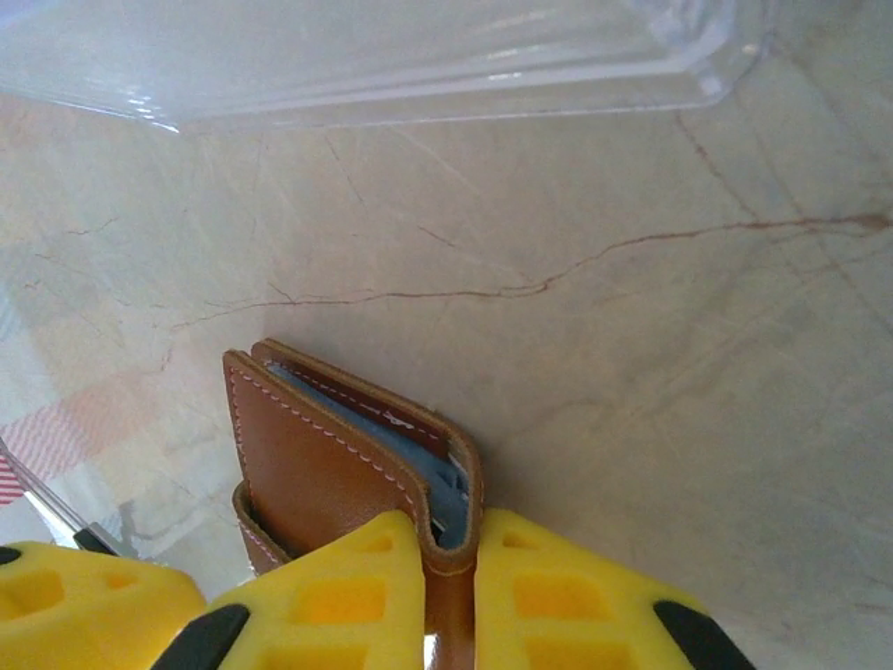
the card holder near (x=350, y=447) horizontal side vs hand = Left
